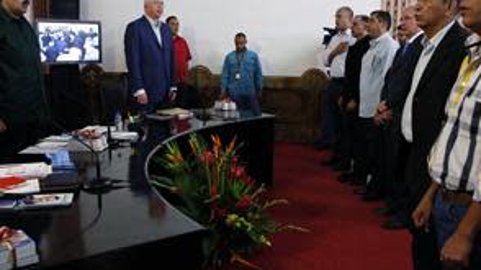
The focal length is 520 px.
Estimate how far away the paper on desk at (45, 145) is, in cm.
281.1
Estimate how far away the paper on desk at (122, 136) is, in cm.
318.2
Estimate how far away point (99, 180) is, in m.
2.107
